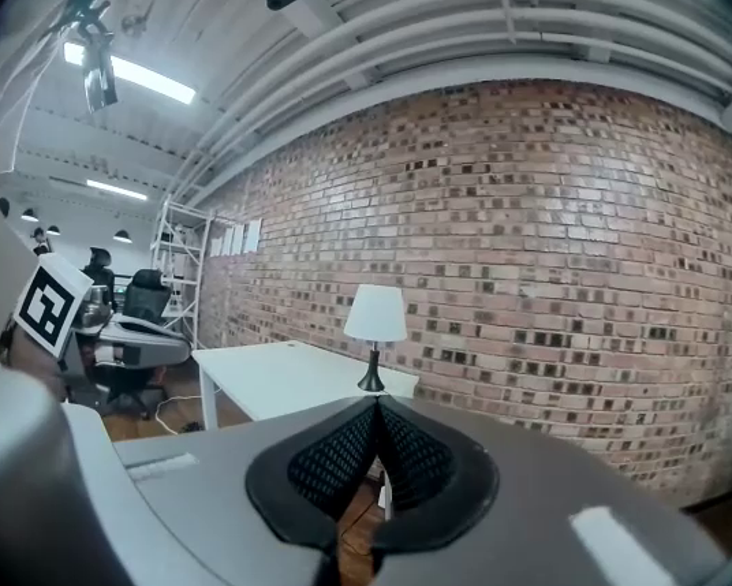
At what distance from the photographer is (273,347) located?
105.2 centimetres

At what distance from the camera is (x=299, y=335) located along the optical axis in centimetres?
125.8

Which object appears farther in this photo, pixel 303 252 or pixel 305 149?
pixel 305 149

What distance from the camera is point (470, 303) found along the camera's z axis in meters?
0.78

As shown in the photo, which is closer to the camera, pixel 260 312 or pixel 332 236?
pixel 332 236

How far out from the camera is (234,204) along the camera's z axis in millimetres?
2018

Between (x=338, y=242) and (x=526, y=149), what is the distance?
1077mm

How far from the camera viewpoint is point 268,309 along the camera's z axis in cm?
145.3

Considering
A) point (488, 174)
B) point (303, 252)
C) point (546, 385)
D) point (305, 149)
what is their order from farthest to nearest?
point (305, 149), point (303, 252), point (488, 174), point (546, 385)

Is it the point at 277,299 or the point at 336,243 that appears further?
the point at 277,299

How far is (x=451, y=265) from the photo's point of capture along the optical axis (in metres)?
0.83

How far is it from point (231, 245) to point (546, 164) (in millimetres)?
2517

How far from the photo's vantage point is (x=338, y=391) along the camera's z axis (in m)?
0.65

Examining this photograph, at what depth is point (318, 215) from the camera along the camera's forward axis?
1269 millimetres

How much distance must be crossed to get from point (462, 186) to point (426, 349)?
75.7 centimetres

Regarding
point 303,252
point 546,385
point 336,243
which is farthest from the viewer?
point 303,252

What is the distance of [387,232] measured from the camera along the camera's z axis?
1005 millimetres

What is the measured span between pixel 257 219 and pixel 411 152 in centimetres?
139.9

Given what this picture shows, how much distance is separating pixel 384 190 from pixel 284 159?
1182 mm

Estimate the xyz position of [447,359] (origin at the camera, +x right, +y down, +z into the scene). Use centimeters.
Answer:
(34.2, 28.3, 80.8)

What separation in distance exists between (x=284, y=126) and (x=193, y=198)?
10.061ft

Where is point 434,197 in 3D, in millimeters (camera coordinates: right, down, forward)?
(322, -454, 893)

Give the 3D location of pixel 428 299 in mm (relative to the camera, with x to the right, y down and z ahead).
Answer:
(272, 29, 875)
